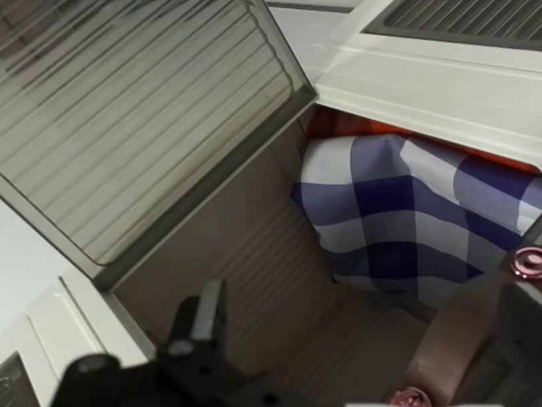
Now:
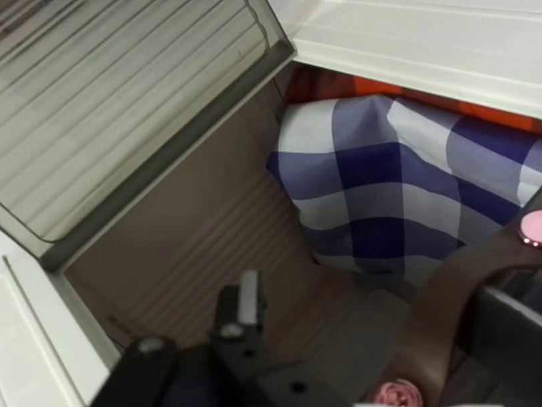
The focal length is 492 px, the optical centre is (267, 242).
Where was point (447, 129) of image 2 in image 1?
[454, 167]
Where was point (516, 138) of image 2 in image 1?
[515, 176]
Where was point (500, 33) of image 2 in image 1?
[499, 88]
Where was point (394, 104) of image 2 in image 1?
[407, 143]
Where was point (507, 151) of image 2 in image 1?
[507, 188]
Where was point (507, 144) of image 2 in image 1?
[507, 181]
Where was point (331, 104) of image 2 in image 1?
[350, 141]
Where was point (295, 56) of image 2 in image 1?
[317, 99]
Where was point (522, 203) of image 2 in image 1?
[521, 233]
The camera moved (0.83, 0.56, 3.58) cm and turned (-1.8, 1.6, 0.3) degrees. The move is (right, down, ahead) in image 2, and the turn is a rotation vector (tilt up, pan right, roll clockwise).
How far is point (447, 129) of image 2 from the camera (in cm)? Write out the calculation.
Match in image 1: (454, 167)
Lens distortion: small
Without the rotation = (454, 167) rotated by (1.8, -1.6, -0.3) degrees = (439, 151)
Shift in y = 151 − 129 = 22 px
Pixels from centre = 151 − 242 = -91 px
Depth = (focal length × move down − pixels from centre × move ahead) ÷ shift = (492 × 0.56 − (-91) × 3.58) ÷ 22 = (275.52 − (-325.78)) ÷ 22 = 601.3 ÷ 22 = 27.3 cm
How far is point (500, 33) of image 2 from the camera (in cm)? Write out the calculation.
Match in image 1: (499, 88)
Lens distortion: small
Without the rotation = (499, 88) rotated by (1.8, -1.6, -0.3) degrees = (484, 72)
Shift in y = 72 − 33 = 39 px
Pixels from centre = 72 − 242 = -170 px
Depth = (focal length × move down − pixels from centre × move ahead) ÷ shift = (492 × 0.56 − (-170) × 3.58) ÷ 39 = (275.52 − (-608.6)) ÷ 39 = 884.12 ÷ 39 = 22.7 cm
